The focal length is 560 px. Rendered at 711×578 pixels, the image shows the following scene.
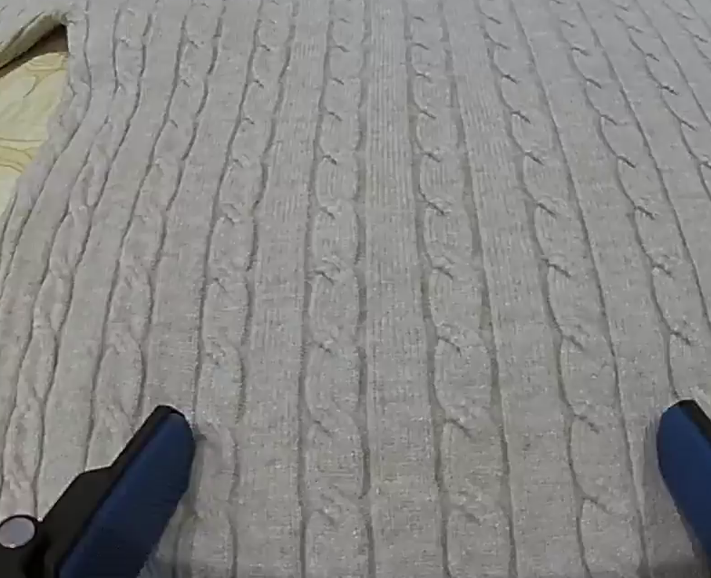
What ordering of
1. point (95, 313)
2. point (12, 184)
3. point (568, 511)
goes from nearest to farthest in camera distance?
point (568, 511) → point (95, 313) → point (12, 184)

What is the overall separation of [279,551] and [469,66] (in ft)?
0.50

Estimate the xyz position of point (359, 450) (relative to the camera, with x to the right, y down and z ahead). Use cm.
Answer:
(0.0, 3.3, 11.2)

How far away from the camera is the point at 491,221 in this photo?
0.14 metres

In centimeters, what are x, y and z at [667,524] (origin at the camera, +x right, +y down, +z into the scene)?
(6.2, 5.0, 9.4)

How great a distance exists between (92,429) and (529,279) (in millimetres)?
110

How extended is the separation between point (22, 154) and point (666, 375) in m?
0.22

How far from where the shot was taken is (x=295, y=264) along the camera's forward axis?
136mm

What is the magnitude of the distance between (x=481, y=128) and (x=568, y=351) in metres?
0.07

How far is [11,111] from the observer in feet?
0.64

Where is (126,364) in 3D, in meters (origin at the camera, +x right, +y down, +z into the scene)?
(-0.056, 0.018, 0.127)

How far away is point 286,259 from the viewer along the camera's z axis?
13.8cm

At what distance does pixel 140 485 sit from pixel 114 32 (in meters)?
0.19

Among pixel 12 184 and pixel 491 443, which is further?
pixel 12 184

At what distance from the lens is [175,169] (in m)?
0.16

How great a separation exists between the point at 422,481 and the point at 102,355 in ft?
0.27

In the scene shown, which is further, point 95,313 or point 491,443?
point 95,313

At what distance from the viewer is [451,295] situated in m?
0.13

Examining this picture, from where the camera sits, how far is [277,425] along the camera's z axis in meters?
0.12

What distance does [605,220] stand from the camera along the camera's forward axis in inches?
5.23

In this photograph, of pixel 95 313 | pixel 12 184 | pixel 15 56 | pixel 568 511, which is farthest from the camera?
pixel 15 56

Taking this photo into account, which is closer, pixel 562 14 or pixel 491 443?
pixel 491 443

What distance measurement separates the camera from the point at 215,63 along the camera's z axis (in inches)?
7.36
